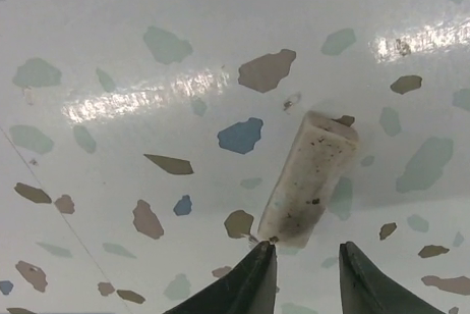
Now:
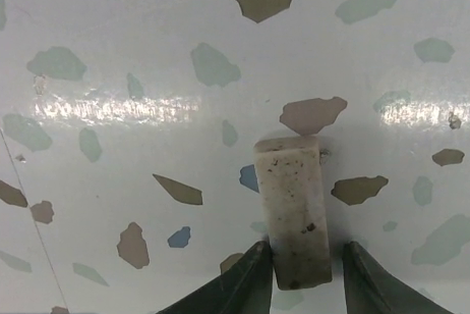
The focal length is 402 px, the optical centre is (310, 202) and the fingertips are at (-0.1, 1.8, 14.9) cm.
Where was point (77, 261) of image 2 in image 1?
[105, 241]
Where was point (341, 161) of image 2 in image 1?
[305, 109]
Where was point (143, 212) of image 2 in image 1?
[146, 189]
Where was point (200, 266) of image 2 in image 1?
[207, 228]
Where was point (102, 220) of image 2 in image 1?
[114, 203]
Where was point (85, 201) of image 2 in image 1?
[96, 188]
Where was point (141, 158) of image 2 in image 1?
[130, 142]
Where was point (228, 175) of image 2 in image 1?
[208, 142]
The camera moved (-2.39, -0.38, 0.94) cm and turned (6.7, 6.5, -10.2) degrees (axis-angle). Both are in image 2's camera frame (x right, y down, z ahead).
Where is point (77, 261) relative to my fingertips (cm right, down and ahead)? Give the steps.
Same point in image 1: (105, 241)
Lens distortion: small
Without the rotation = (105, 241) rotated by (-6.7, -6.5, 10.2) degrees = (32, 249)
Disparity in x = 32 - 77 = -45 px
Pixels from centre = 32 - 310 = -278 px
Depth = (focal length * move right - pixels from centre * move ahead) / disparity = (402 * (-2.39) - (-278) * 0.94) / (-45) = (-960.78 - (-261.32)) / (-45) = -699.46 / (-45) = 15.5 cm
Right of the camera = (x - centre x) * depth / focal length = (77 - 310) * 15.5 / 402 = -9.0 cm
Down from the camera = (y - centre y) * depth / focal length = (261 - 202) * 15.5 / 402 = 2.3 cm
Offset = (right, down, depth) - fingertips = (-9.0, 2.3, 15.5) - (-0.1, 1.8, 14.9) = (-8.9, 0.5, 0.6) cm
Would closing now pinch that exact spot? no
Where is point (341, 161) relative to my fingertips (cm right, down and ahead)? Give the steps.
Same point in image 1: (305, 109)
Lens distortion: small
Without the rotation = (305, 109) rotated by (-6.7, -6.5, 10.2) degrees = (272, 153)
Disparity in x = 272 - 341 = -69 px
Pixels from centre = 272 - 310 = -38 px
Depth = (focal length * move right - pixels from centre * move ahead) / disparity = (402 * (-2.39) - (-38) * 0.94) / (-69) = (-960.78 - (-35.72)) / (-69) = -925.06 / (-69) = 13.4 cm
Right of the camera = (x - centre x) * depth / focal length = (341 - 310) * 13.4 / 402 = 1.0 cm
Down from the camera = (y - centre y) * depth / focal length = (161 - 202) * 13.4 / 402 = -1.4 cm
Offset = (right, down, depth) - fingertips = (1.0, -1.4, 13.4) - (-0.1, 1.8, 14.9) = (1.1, -3.2, -1.5) cm
Would closing now pinch that exact spot? no
